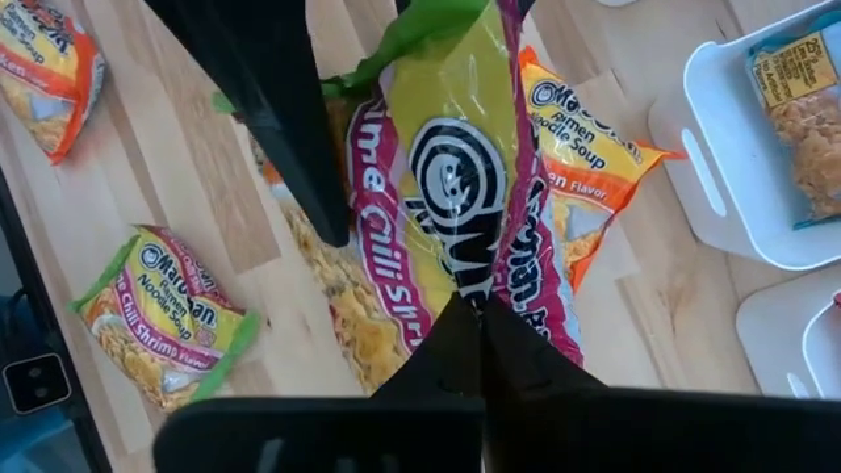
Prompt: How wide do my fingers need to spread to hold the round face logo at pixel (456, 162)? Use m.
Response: 0.018

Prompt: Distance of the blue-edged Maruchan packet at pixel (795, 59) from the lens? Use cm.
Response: 26.6

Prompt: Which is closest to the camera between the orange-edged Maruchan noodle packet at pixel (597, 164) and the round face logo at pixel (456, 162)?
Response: round face logo

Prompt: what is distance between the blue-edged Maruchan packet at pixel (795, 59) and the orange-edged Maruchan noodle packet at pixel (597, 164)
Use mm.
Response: 138

